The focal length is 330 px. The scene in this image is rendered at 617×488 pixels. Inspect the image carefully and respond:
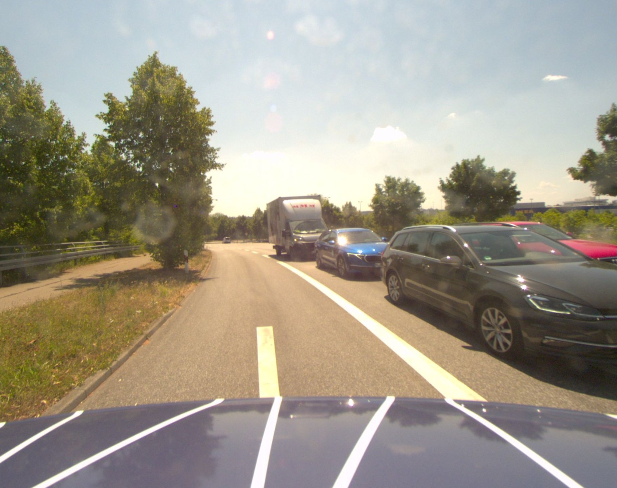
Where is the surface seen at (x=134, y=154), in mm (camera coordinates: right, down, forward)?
(-6699, -3424, 12010)

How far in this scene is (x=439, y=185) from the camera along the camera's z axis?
1454 inches

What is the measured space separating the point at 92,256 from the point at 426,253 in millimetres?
16562

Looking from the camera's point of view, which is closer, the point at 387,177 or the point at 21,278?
the point at 21,278

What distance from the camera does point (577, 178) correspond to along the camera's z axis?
2230cm

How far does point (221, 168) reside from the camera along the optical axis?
42.1 ft

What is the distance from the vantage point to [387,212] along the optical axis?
47601 millimetres

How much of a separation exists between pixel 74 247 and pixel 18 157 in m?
6.67

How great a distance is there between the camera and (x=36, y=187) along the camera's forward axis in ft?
33.7

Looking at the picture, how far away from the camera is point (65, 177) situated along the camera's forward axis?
41.1ft

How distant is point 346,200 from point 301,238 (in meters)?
55.2

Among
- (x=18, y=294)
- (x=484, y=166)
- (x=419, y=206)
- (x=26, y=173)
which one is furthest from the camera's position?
(x=419, y=206)

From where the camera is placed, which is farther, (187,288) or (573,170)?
(573,170)

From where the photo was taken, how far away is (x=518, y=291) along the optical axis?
377 cm

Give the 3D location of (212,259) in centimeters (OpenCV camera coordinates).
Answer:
(-616, 99, 2056)

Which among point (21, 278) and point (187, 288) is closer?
point (187, 288)

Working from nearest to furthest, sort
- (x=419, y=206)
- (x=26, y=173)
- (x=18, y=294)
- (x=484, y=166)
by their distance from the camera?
(x=18, y=294)
(x=26, y=173)
(x=484, y=166)
(x=419, y=206)

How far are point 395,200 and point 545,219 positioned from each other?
1902 centimetres

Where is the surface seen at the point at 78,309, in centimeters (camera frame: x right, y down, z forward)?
(-469, 132, 638)

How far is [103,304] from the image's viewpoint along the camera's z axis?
6.05 m

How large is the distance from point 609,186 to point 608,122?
12.9ft

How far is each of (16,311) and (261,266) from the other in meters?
9.74

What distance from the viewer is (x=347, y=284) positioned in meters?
9.53
